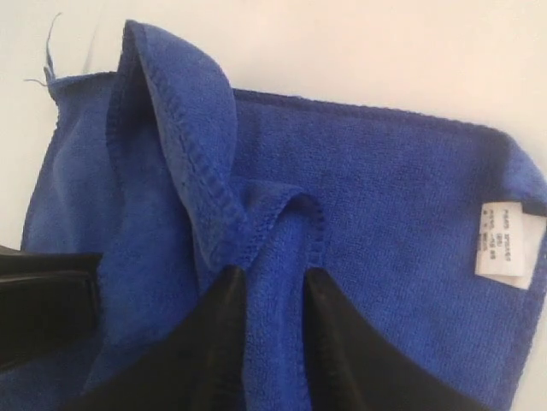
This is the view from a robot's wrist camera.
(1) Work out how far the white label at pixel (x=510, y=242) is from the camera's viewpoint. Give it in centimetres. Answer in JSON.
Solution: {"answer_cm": 14.8}
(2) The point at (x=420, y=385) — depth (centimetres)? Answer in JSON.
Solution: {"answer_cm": 6.6}
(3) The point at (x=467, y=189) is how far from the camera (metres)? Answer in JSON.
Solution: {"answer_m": 0.158}
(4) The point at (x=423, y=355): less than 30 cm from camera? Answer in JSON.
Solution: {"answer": true}
